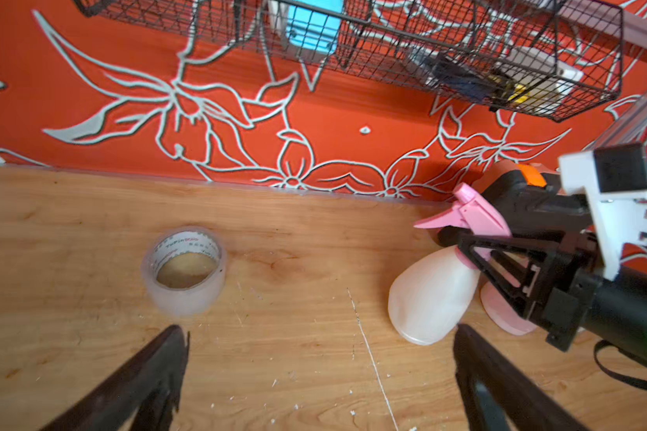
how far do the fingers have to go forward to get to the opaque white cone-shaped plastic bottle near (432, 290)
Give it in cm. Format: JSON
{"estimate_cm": 16.7}
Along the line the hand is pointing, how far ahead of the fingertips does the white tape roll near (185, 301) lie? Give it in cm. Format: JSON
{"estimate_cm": 15.1}
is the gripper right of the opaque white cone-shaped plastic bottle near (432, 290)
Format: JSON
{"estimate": false}
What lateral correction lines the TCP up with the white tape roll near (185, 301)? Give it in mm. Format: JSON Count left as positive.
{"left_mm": 156}
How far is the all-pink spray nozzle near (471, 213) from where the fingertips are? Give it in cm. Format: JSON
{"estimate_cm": 22.7}
